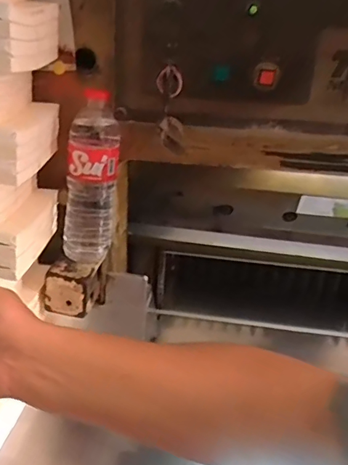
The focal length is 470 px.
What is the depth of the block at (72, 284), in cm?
64.8
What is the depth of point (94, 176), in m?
0.604
